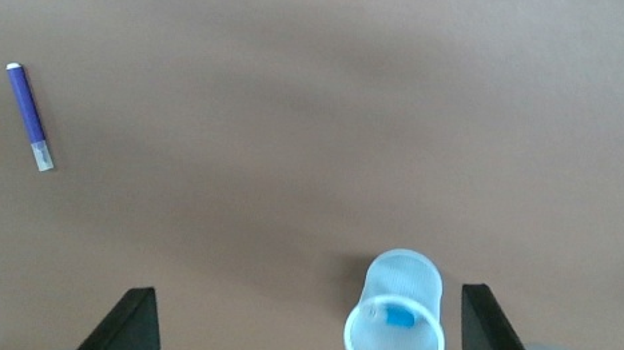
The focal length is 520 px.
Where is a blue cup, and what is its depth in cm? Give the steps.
Position in the image: (396, 337)
Edges: (348, 318), (440, 318)
Apparent span = 440 − 348 = 92 px
Real span ≈ 8.5 cm
Depth = focal length × real span / apparent span = 520 × 8.5 / 92 = 48.0 cm
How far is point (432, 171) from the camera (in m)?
0.53
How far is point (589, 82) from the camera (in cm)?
48.4
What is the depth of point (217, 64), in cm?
56.4
